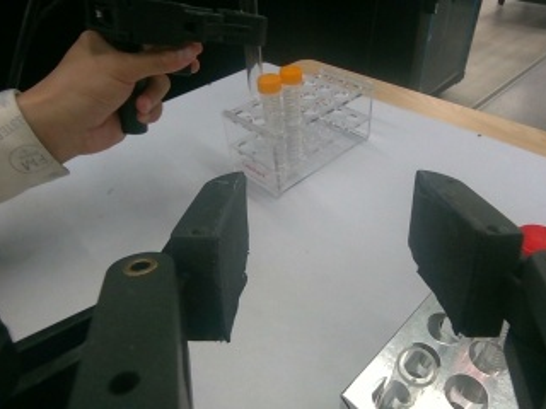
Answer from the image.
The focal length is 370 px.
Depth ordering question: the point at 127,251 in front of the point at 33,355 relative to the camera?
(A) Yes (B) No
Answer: B
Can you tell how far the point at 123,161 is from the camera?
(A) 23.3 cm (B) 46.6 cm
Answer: B
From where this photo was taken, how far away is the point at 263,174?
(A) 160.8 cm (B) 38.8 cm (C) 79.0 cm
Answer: B
